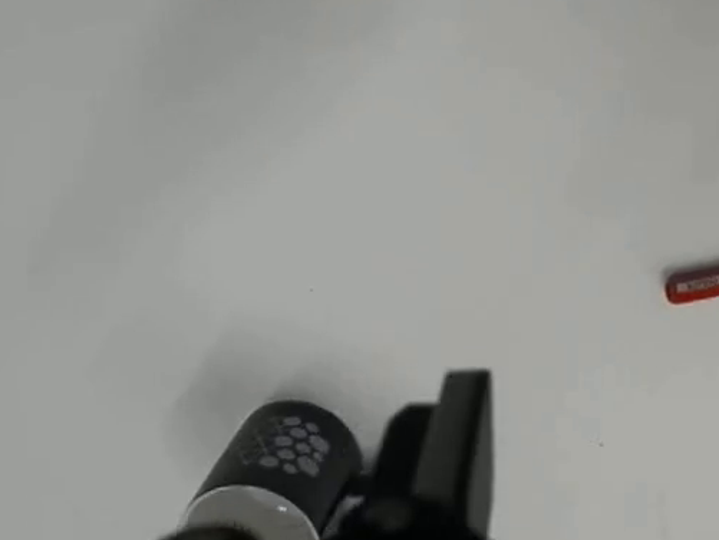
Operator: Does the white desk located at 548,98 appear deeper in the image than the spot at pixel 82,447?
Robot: nope
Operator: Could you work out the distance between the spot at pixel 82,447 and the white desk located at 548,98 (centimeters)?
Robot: 38.5 cm
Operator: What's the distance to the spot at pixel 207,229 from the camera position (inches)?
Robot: 26.0 in
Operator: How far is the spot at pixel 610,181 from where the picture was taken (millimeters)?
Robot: 589 mm
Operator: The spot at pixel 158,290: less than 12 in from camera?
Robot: nope
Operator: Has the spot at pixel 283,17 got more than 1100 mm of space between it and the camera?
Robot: nope
